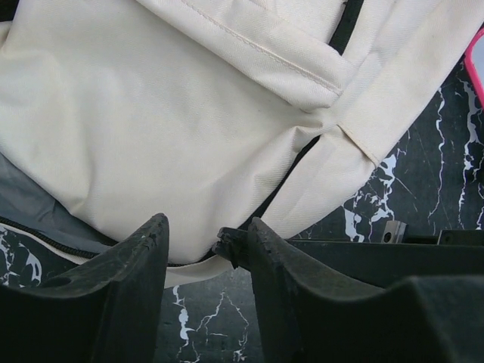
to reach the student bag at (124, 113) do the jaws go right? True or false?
false
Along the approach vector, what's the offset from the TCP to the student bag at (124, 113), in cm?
roughly 11.7 centimeters
